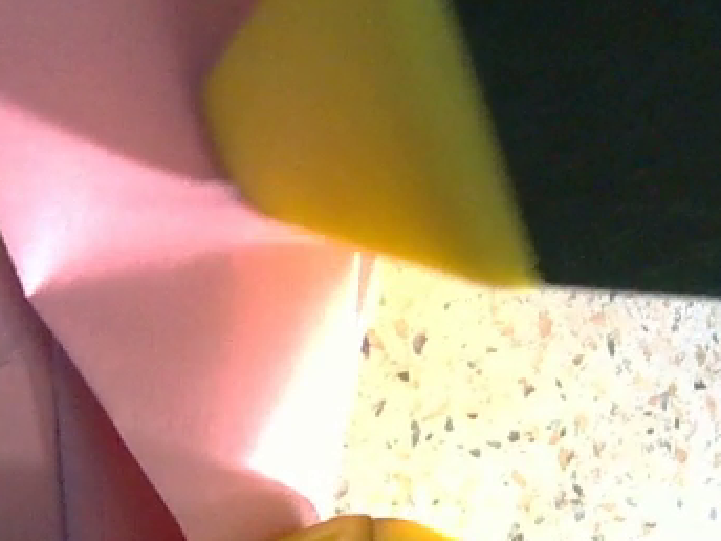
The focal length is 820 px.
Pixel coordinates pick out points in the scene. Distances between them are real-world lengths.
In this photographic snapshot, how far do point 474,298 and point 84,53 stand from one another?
5.9 cm

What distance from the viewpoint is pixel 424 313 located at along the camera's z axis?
109 mm

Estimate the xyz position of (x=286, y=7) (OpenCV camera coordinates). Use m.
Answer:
(-0.006, -0.022, 0.068)

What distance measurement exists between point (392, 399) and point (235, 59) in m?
0.05

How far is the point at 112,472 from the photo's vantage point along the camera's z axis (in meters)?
0.08

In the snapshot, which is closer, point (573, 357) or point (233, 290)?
point (233, 290)

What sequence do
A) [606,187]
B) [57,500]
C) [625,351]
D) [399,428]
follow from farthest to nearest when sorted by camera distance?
[625,351] → [399,428] → [57,500] → [606,187]

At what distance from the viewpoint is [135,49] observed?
0.303ft

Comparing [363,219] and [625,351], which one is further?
[625,351]

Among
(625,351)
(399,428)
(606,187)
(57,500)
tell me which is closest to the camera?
(606,187)

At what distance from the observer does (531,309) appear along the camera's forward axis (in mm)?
119

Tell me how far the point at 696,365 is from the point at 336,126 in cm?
9.4

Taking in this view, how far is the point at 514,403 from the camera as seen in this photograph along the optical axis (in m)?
0.12

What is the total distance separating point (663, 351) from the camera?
0.438ft

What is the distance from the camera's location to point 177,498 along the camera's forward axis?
86mm

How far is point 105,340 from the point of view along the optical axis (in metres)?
0.09

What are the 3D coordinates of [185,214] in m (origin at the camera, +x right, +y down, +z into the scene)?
(-0.020, -0.006, 0.092)

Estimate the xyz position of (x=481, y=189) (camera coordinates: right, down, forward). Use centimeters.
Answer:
(0.9, -0.6, 6.3)

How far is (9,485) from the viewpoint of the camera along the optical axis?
0.08 m

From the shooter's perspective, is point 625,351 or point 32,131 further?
point 625,351

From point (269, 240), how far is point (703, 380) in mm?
84

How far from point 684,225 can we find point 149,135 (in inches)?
2.29
